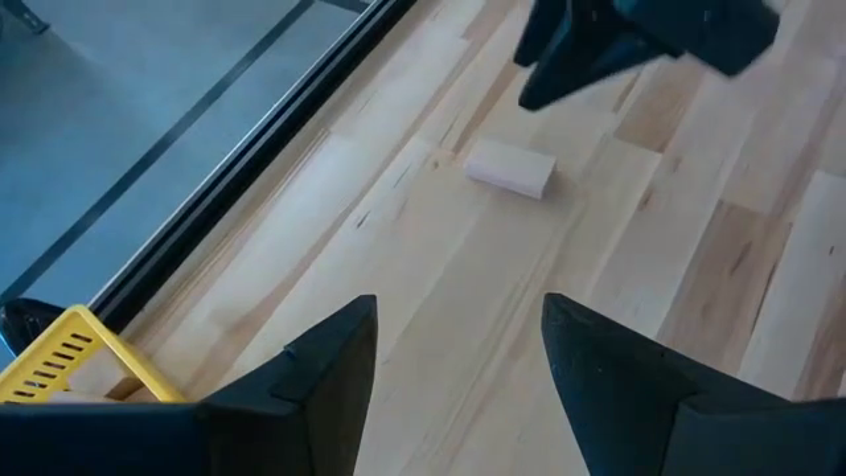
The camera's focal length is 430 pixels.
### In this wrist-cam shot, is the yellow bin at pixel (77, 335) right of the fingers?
no

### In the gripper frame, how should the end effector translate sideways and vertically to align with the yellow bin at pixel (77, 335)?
left by 22.8 cm and down by 9.0 cm

